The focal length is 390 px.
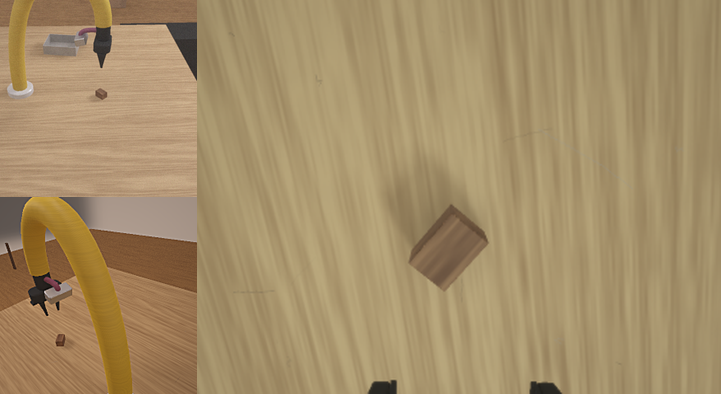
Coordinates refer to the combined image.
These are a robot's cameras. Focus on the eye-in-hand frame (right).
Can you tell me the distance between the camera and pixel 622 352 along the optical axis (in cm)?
23.3

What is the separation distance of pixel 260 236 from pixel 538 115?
0.546 ft

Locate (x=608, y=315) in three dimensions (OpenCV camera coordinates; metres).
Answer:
(0.087, 0.070, 0.229)

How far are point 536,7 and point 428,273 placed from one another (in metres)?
0.141

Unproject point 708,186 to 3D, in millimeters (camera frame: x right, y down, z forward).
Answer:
(132, -5, 218)

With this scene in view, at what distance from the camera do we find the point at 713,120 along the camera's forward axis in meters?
0.212

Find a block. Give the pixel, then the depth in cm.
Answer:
[447,248], 19.4 cm

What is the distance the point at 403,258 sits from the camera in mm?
218

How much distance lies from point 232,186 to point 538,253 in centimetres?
17.4

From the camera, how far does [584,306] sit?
0.227m

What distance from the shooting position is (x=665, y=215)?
0.220m

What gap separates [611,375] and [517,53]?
7.60 inches

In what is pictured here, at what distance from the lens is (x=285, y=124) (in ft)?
0.666

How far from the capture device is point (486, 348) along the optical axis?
0.230 metres

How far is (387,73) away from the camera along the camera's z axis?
7.91 inches
